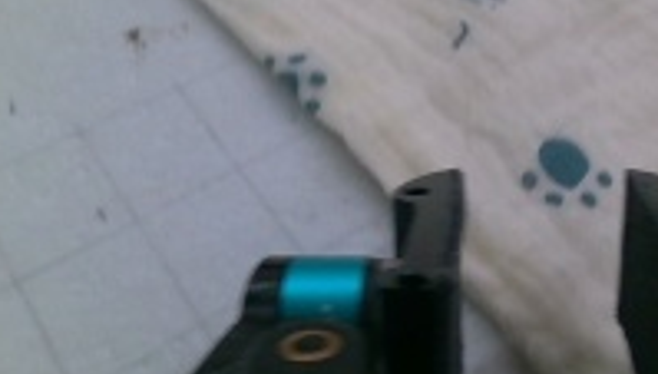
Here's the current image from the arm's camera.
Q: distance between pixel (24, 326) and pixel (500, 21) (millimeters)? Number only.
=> 111
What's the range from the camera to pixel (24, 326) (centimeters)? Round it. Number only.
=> 12
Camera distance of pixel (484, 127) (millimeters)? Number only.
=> 143
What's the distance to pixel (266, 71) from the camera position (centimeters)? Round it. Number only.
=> 15
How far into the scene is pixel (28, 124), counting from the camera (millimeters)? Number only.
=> 148
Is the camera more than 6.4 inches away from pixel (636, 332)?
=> no
